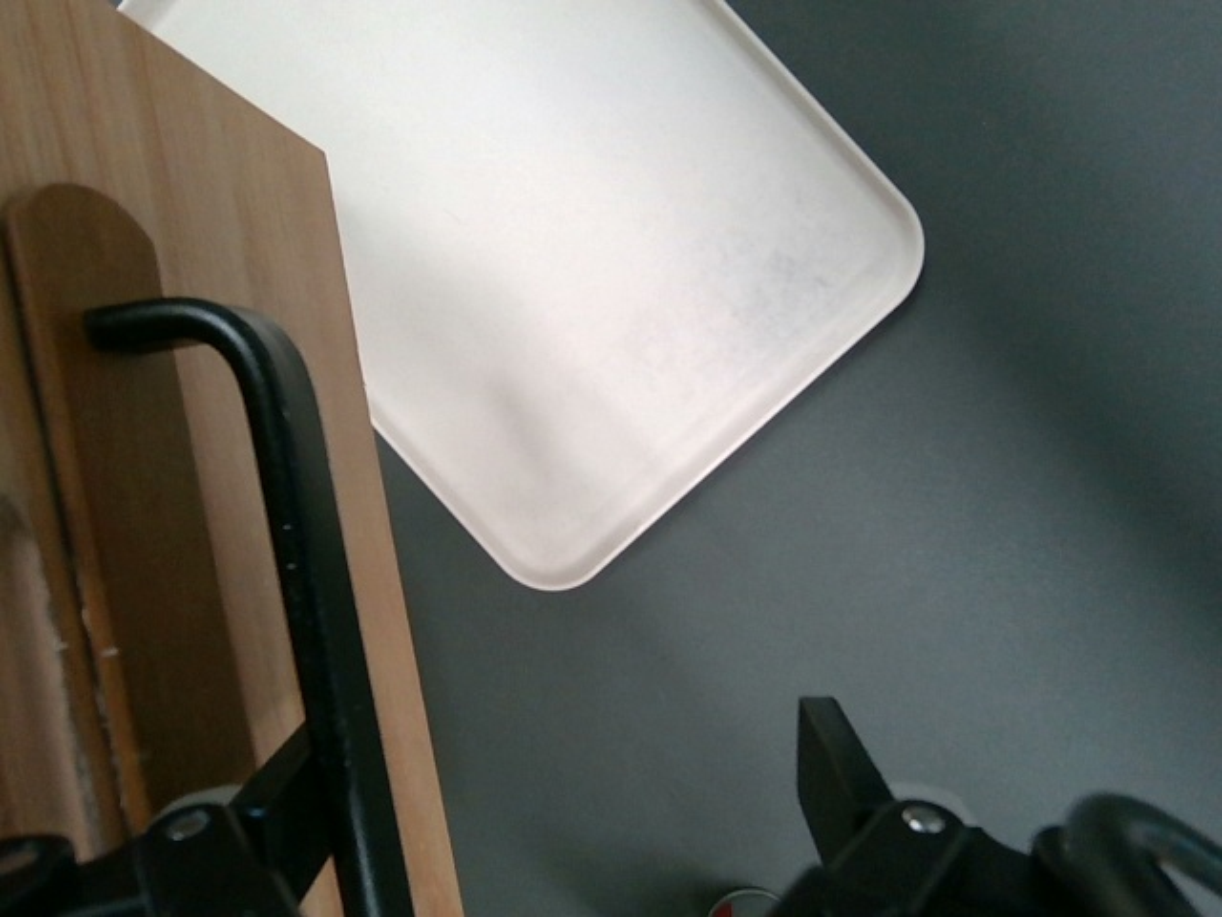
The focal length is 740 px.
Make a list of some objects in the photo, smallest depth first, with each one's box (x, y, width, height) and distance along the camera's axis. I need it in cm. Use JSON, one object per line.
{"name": "wooden box with handle", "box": [0, 0, 462, 917], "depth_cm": 12.6}
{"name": "white plastic tray", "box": [122, 0, 800, 588], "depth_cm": 37.3}

